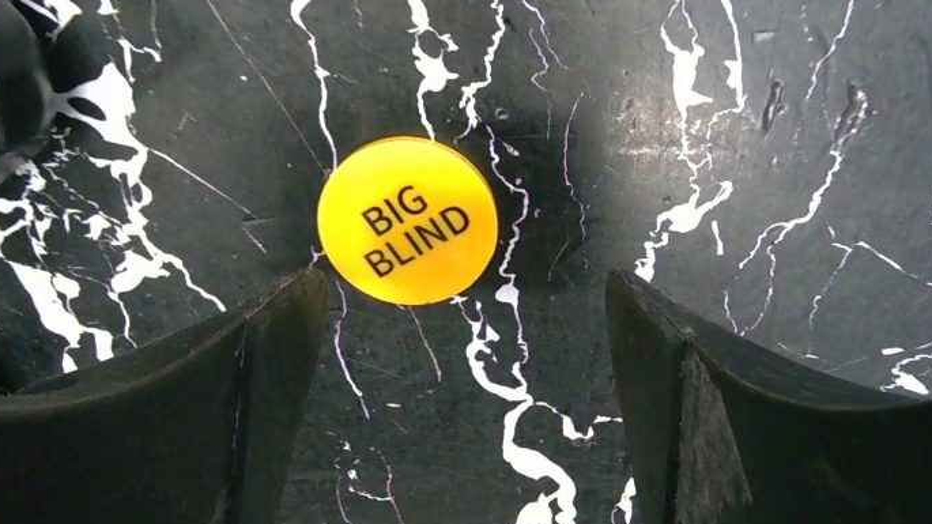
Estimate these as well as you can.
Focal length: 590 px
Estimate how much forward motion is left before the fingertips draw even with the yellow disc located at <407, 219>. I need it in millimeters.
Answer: 21 mm in the pointing direction.
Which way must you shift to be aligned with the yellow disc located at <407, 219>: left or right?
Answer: It's left for the yellow disc located at <407, 219>.
